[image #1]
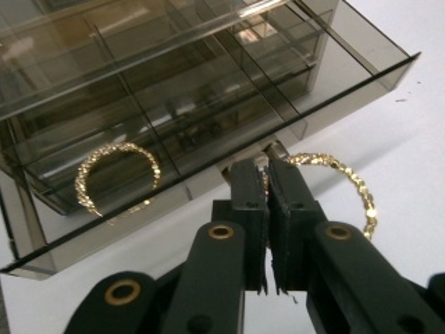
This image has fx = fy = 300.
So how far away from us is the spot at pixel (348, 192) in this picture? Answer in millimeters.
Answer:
229
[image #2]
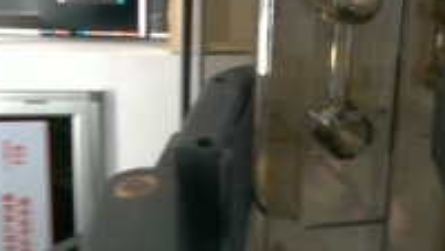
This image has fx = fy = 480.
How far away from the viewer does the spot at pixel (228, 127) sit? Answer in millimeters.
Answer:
80
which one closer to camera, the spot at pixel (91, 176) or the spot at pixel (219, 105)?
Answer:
spot at pixel (219, 105)
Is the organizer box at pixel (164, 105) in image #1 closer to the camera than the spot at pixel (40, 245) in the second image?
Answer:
Yep.
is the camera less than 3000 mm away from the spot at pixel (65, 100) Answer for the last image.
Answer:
Yep.
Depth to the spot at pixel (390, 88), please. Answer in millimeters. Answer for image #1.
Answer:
184
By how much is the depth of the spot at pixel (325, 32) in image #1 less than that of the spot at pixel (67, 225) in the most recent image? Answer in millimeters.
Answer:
1214
